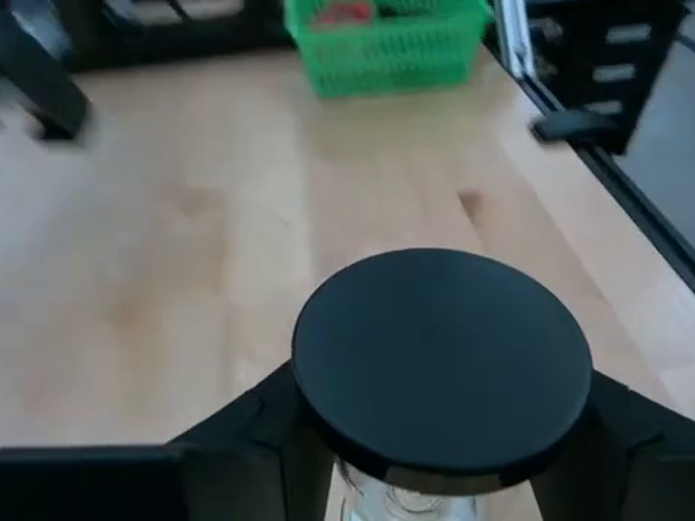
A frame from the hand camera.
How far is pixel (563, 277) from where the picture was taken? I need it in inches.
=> 9.3 inches
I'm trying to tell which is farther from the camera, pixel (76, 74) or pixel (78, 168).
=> pixel (76, 74)
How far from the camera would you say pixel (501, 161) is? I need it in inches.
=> 12.1 inches
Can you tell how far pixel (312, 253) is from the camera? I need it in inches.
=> 10.4 inches
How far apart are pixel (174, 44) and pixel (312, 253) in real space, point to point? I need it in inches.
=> 11.8 inches
